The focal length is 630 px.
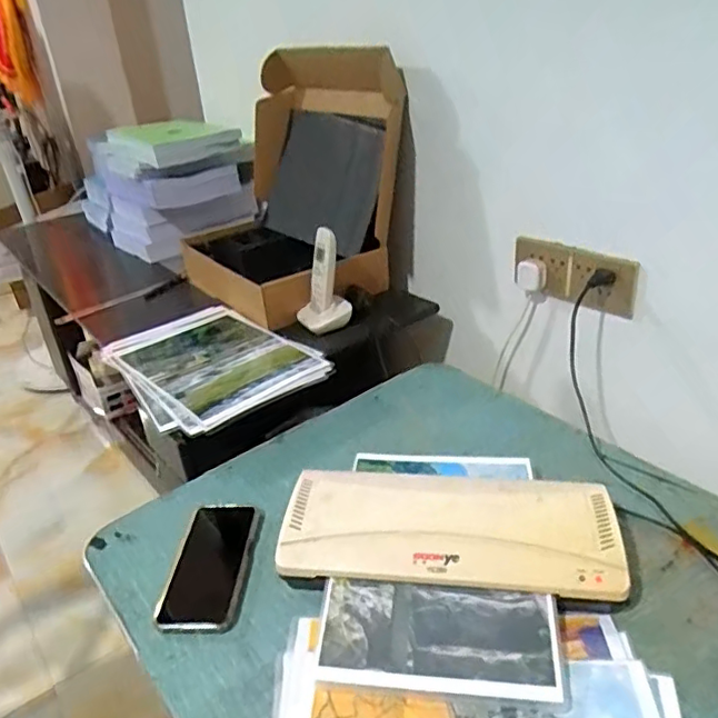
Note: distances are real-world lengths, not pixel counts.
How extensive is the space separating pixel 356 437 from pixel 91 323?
689 mm

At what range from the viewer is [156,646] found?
1.978 ft

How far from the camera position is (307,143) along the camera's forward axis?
133.0 centimetres

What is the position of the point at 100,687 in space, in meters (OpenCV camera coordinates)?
(-0.437, 0.555, 1.057)

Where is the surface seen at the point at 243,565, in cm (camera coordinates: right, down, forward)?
(-12.2, 21.9, 66.4)

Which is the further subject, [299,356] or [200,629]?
[299,356]

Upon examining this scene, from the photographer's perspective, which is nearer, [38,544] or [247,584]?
[247,584]

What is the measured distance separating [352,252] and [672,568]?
728 mm

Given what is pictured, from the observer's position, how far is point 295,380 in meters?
0.891

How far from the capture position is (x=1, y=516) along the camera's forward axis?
1.518 m

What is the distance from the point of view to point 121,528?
29.28 inches

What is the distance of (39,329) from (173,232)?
1206 millimetres

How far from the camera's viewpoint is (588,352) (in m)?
0.948

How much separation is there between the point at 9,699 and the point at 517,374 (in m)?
1.027

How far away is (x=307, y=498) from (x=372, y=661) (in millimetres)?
178

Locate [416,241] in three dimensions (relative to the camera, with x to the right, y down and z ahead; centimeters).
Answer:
(11.1, -22.8, 121.7)

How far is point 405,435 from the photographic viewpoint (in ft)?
2.847

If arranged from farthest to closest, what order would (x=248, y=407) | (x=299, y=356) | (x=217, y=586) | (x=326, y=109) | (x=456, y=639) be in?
(x=326, y=109) → (x=299, y=356) → (x=248, y=407) → (x=217, y=586) → (x=456, y=639)

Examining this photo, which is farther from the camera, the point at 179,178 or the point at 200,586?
the point at 179,178

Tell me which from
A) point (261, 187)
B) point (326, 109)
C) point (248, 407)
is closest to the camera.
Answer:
point (248, 407)

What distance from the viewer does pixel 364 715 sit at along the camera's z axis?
522 millimetres

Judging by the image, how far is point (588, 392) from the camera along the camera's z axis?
97.4cm

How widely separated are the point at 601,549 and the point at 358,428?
1.242 ft
